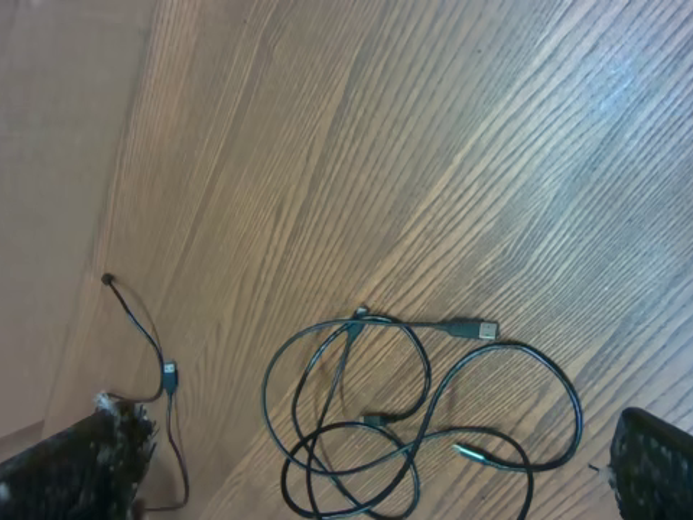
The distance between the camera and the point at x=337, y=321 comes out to 45 cm.
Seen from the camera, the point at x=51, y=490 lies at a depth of 7 cm.
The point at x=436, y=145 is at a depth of 36 cm.
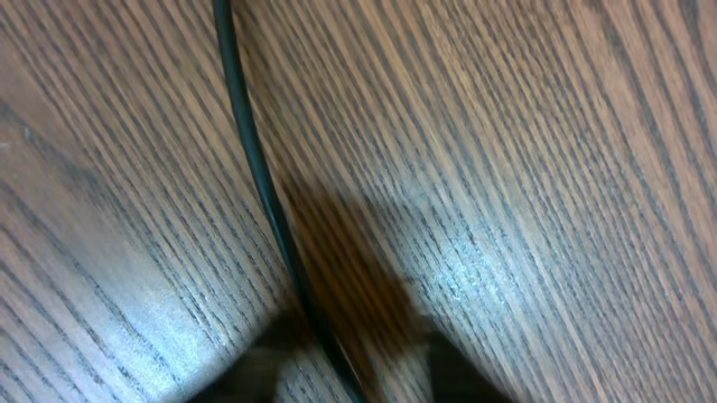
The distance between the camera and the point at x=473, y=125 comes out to 10 cm.
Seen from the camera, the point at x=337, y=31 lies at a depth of 9 cm.
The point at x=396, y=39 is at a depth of 9 cm.
